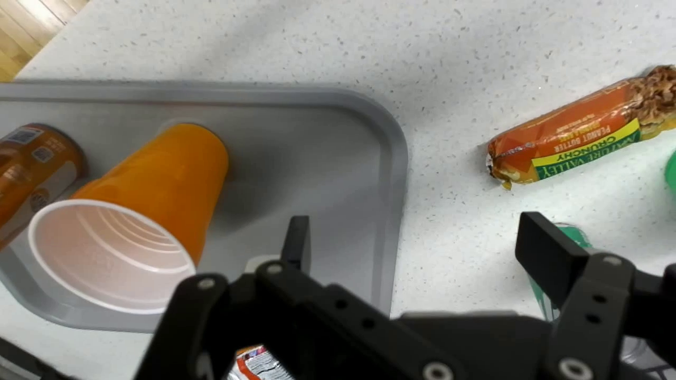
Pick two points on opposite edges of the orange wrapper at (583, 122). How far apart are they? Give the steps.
Real size ≈ 4.2 cm
Opposite edges: (575, 101), (598, 157)
Apparent size = √((598 − 575)² + (157 − 101)²) = 61 px
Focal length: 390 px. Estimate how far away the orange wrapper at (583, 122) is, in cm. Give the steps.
Distance from the camera = focal length × real size / apparent size = 390 × 4.2 / 61 = 26.9 cm
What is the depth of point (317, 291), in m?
0.098
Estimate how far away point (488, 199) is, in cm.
32.7
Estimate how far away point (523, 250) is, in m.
0.157
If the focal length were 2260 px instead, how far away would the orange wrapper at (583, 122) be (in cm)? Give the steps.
Distance from the camera = focal length × real size / apparent size = 2260 × 4.2 / 61 = 155.6 cm
